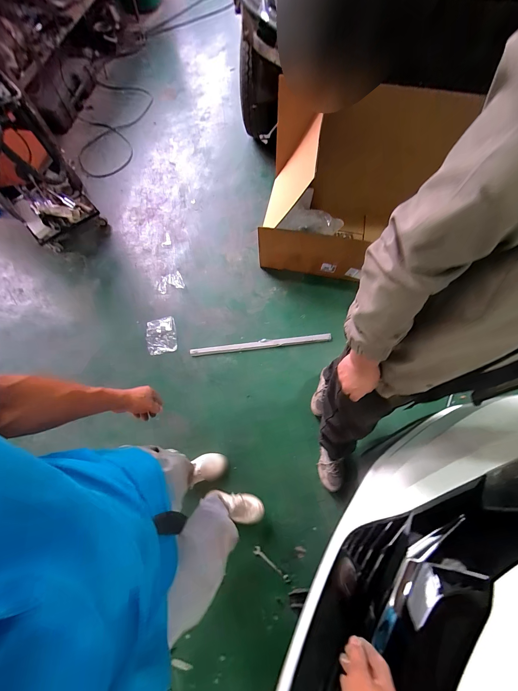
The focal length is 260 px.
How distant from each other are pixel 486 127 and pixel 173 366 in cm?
141.0

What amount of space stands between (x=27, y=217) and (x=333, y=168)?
173.8 cm

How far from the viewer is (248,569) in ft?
3.688

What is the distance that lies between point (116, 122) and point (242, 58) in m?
1.028

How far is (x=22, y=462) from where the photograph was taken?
0.770ft

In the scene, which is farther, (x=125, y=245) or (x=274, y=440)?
(x=125, y=245)

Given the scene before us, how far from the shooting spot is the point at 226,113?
1.929 m

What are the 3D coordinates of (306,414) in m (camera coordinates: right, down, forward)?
(0.236, 0.343, 1.308)

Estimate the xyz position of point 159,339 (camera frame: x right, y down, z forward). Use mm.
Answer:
(-561, -32, 1482)

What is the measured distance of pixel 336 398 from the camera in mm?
822

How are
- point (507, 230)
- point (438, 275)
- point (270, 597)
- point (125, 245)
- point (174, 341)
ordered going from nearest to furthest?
point (507, 230)
point (438, 275)
point (270, 597)
point (174, 341)
point (125, 245)

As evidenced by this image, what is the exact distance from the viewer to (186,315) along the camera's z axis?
5.017ft

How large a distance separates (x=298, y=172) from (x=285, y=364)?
915mm

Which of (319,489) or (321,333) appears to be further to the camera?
(321,333)

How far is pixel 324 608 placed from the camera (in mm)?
673

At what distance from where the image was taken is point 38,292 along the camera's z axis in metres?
1.508

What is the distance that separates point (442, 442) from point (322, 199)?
147.0 centimetres

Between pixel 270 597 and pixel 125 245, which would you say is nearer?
pixel 270 597

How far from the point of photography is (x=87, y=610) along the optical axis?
22.8 cm

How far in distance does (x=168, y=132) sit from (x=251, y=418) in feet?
6.442

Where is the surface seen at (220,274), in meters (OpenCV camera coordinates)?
(-0.237, -0.435, 1.617)

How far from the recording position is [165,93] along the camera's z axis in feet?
6.309

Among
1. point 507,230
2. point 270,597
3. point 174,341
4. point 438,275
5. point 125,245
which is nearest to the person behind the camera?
point 507,230
